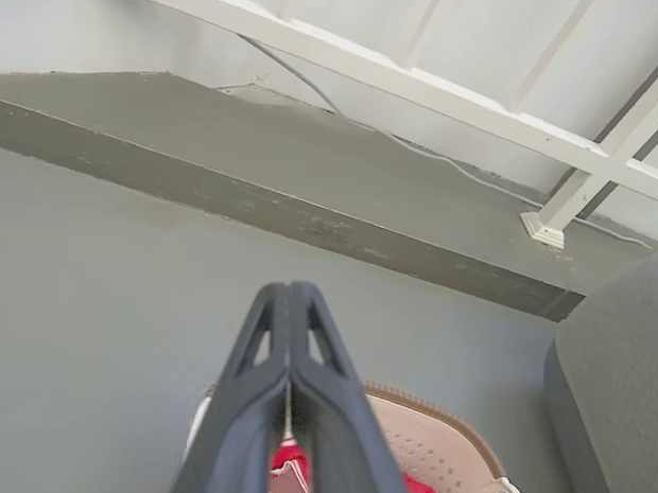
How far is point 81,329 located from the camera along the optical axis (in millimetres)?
552

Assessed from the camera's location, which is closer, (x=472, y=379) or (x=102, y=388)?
(x=102, y=388)

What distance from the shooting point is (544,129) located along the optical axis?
878 millimetres

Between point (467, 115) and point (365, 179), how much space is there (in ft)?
0.618

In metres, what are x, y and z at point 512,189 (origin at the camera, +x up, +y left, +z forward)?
(0.119, -0.376, 1.120)

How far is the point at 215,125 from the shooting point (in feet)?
2.743

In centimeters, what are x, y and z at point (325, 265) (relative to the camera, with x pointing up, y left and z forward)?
(-2.9, 0.7, 81.1)

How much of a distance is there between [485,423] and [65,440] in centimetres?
52.7

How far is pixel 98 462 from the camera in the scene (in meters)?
0.460

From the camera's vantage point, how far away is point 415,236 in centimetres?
84.0

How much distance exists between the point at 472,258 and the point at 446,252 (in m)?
0.047

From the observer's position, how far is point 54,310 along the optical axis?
1.814 feet

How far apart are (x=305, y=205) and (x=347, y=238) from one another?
0.301 feet

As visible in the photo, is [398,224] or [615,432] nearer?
[615,432]

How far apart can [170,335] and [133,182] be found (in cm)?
26.6

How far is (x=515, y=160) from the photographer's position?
111.5 cm

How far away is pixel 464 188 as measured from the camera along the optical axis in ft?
3.403

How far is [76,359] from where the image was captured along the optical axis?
0.524m

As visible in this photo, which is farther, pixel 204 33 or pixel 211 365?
pixel 204 33

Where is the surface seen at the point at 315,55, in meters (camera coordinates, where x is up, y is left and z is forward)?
(0.283, 0.021, 0.776)

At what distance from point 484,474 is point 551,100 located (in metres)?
0.761
